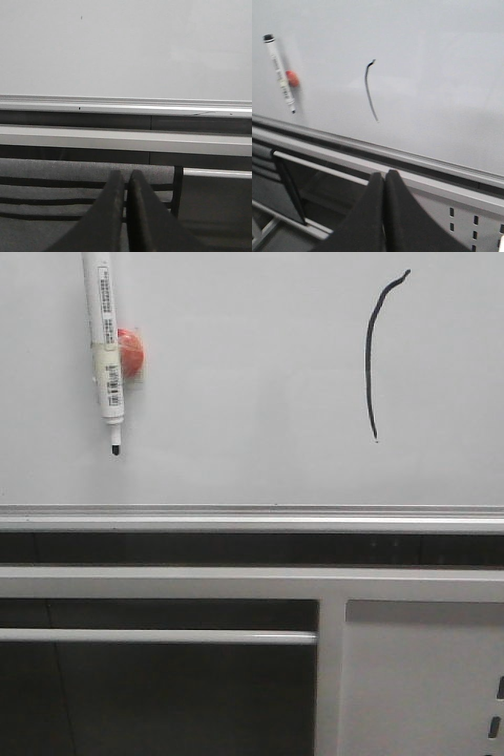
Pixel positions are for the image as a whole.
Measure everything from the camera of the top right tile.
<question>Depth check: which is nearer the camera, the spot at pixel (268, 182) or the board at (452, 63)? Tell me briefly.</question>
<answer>Going with the board at (452, 63).</answer>
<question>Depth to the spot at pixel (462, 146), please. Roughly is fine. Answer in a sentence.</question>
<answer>It's 33 centimetres away.</answer>
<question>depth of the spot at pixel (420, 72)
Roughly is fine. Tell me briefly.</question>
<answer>Roughly 30 centimetres.</answer>
